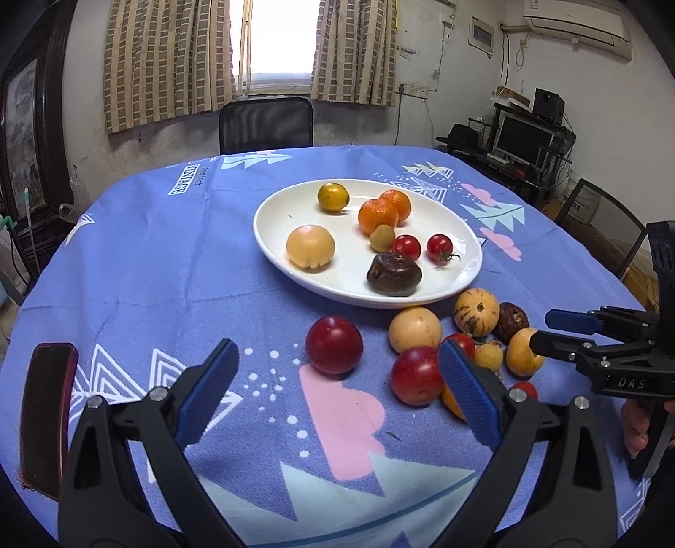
Query: distance camera the surface at (262, 397)
In m, please. A rough figure will do.
Result: 0.15 m
Query: Camera-wise, the surface at (295, 458) or the surface at (321, 130), which is closer?
Result: the surface at (295, 458)
Query: If I drew a straight line from the surface at (303, 489) to the surface at (262, 397), how long would it be, in m? A rough figure will do.
Result: 0.07 m
